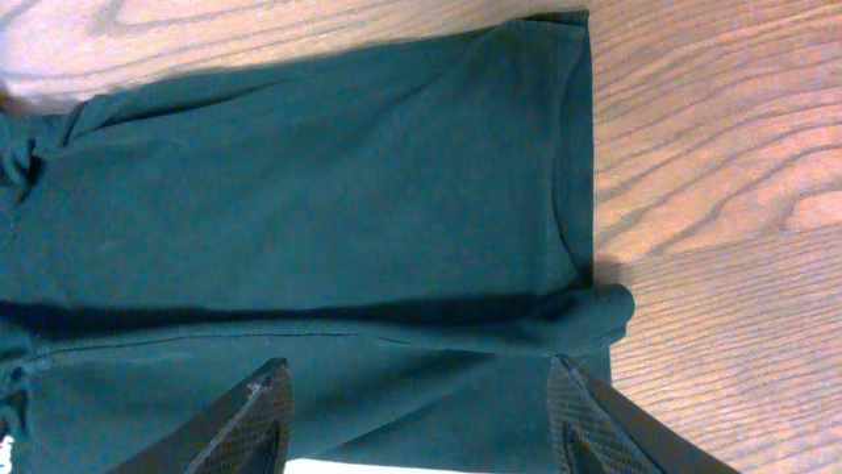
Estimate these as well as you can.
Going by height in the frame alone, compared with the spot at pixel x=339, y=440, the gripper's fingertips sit higher.
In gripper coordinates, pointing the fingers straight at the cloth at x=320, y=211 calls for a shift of 6.6 centimeters to the left and 3.3 centimeters down.
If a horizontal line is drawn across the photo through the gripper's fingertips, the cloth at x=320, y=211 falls above it.
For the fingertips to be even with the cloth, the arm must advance 19.5 centimeters.
